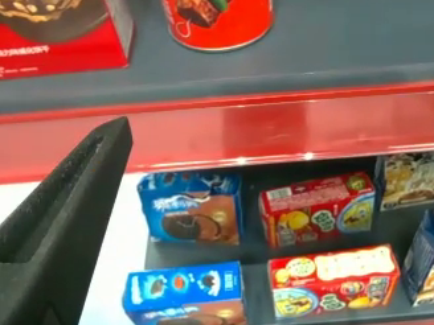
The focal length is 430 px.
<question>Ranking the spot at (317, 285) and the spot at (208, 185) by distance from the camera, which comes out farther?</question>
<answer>the spot at (208, 185)</answer>
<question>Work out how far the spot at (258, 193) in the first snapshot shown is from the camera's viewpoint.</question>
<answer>approximately 63.7 cm</answer>
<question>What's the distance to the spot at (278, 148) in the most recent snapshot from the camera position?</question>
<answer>approximately 24.9 cm</answer>
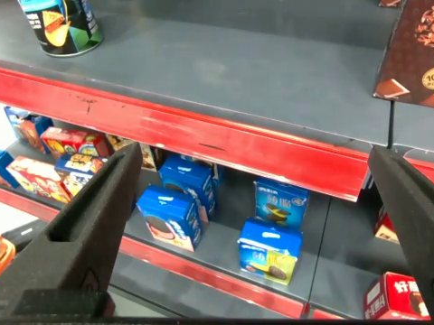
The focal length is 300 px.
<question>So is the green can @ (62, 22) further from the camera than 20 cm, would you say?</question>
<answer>yes</answer>
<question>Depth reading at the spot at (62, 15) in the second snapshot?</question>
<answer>approximately 31.0 cm</answer>
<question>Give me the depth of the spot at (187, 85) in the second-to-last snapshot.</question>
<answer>approximately 24.9 cm</answer>
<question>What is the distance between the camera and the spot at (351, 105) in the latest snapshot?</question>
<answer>approximately 24.6 cm</answer>
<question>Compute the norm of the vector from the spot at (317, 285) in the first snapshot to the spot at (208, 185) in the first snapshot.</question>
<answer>approximately 20.1 cm</answer>
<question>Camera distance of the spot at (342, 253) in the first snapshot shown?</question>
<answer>approximately 53.6 cm</answer>
